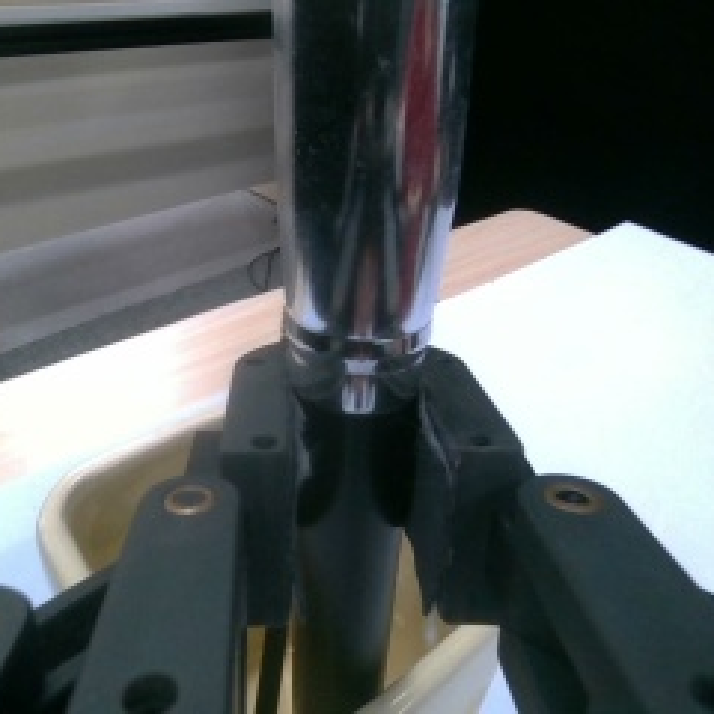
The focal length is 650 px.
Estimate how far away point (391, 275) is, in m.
0.075
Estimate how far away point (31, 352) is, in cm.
151.6
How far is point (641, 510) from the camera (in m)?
0.288
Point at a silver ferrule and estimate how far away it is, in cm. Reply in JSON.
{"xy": [373, 55], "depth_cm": 6.4}
